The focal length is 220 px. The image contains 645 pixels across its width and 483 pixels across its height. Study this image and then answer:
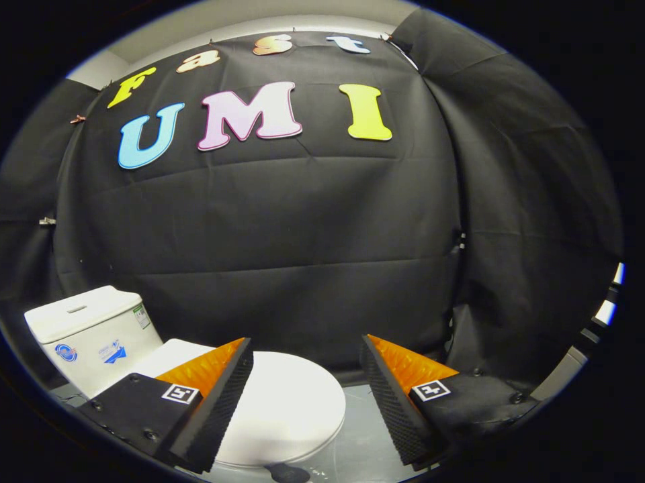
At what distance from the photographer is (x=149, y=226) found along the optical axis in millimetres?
567

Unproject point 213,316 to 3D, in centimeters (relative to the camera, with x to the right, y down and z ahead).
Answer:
(-38.0, 30.7, 65.2)

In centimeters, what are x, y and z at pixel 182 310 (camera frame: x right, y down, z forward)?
(-50.6, 29.1, 62.8)

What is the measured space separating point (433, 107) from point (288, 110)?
0.617 m

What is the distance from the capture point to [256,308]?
674 mm

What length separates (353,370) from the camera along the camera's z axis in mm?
800

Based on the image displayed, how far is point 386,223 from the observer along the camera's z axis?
695mm

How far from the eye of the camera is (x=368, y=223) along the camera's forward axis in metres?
0.688

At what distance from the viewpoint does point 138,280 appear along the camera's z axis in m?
0.581

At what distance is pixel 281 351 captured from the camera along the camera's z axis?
0.721 m

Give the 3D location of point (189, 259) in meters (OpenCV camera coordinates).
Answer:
(-0.433, 0.066, 0.612)

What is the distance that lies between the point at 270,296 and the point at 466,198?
0.833 m

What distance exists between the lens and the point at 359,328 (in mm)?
747

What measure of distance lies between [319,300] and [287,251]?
0.223m

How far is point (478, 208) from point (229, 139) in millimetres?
913

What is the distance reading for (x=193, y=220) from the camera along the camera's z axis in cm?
59.8

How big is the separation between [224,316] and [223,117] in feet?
2.627

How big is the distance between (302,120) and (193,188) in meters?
0.437
